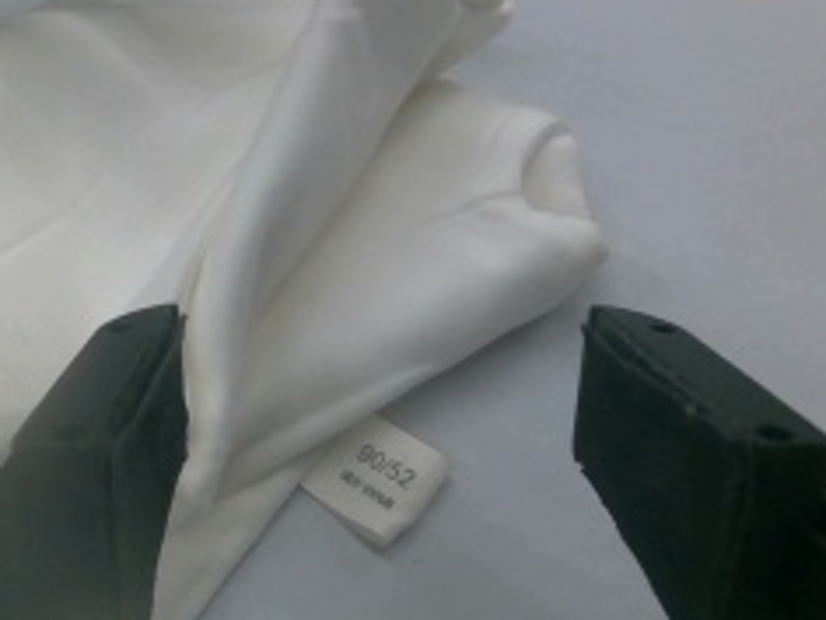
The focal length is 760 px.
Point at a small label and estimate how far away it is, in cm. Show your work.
Position in the image: (376, 478)
Endpoints: (339, 440), (419, 514)
Apparent size = √((419 - 339)² + (514 - 440)²) = 109 px
True size ≈ 2.2 cm
Distance from the camera = focal length · true size / apparent size = 760 · 2.2 / 109 = 15.3 cm
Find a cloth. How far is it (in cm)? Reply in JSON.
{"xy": [344, 103], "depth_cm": 15.3}
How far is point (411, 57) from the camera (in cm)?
16.5
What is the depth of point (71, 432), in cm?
7.0
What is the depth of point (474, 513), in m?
0.15
